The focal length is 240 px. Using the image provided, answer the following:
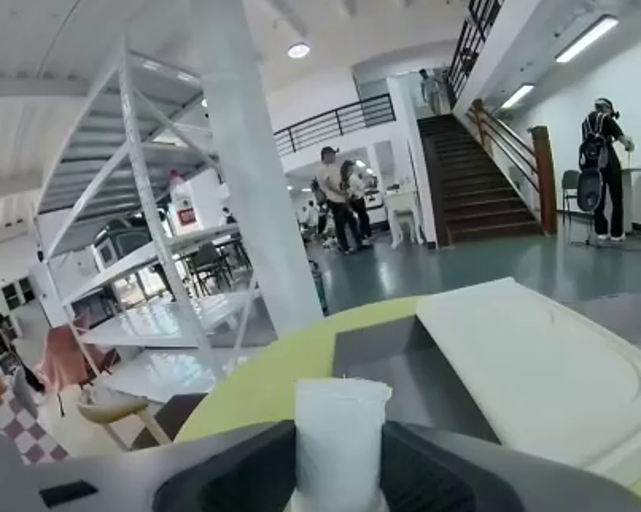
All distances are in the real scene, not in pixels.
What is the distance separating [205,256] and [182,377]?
8.926 feet

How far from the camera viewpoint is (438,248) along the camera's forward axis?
2.752 metres

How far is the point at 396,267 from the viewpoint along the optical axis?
7.912ft

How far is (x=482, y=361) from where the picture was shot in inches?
6.14

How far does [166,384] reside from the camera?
147.7 cm

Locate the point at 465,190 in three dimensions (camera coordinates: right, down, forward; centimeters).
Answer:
(217.3, -108.6, 333.8)

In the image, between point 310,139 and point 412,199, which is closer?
point 412,199

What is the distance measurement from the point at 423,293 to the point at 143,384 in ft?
7.671

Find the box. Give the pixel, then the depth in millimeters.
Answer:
(388, 366), 278 millimeters

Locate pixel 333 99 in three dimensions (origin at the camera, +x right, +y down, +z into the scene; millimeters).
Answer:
(302, -4552, 6580)

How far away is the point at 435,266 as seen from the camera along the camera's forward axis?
2.128 meters

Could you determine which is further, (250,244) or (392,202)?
(392,202)

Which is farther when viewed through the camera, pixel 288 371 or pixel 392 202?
pixel 392 202

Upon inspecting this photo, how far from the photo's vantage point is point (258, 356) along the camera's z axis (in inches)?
16.35

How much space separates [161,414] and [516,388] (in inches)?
45.09

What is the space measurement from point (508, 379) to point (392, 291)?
5.644ft

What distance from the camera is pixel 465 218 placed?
2.910 meters

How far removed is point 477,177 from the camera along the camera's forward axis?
3465 mm
